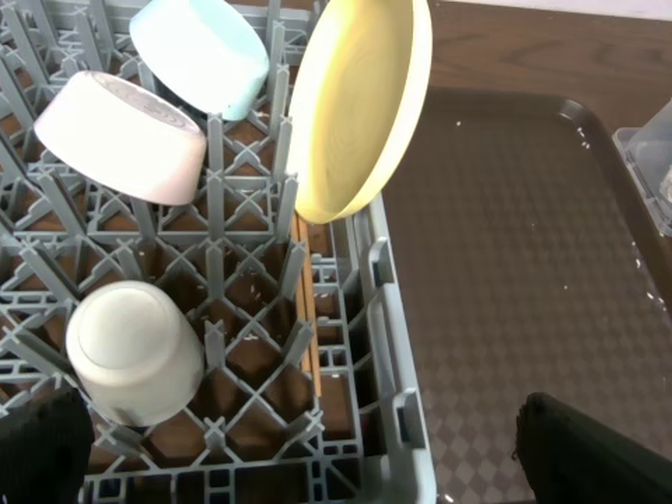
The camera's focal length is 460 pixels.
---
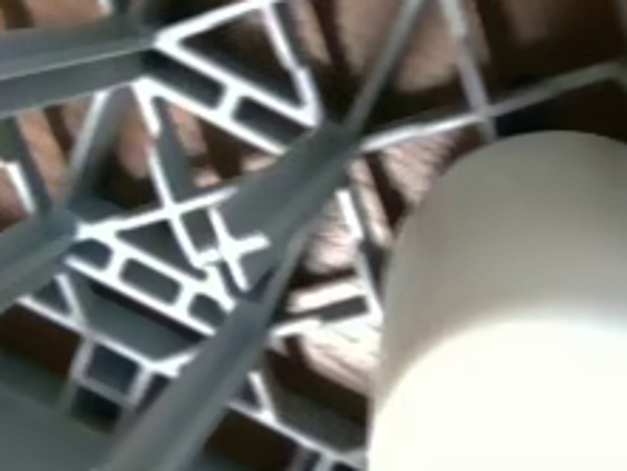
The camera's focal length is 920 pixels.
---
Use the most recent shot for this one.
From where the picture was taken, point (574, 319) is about 4.8 inches away.
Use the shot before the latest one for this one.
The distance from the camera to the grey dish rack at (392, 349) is 10.6 inches.
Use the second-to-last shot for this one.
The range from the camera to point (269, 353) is 13.5 inches.
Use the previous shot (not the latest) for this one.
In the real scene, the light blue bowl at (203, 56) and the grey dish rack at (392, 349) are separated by 10.0 inches, point to point.
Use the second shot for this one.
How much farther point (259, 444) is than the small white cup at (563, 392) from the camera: 5.2 inches.
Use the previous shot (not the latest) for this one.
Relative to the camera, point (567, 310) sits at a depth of 16.5 inches.
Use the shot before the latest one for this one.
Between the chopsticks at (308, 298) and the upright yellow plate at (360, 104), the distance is 6.0 inches.
